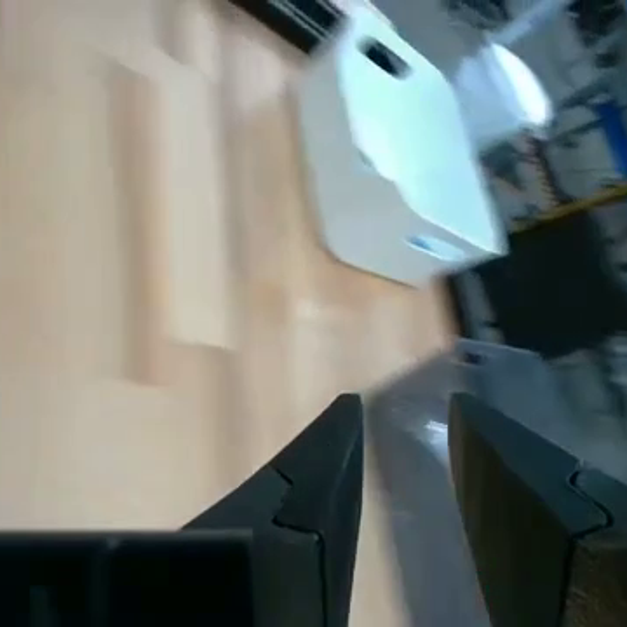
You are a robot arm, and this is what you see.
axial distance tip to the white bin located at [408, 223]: 29cm
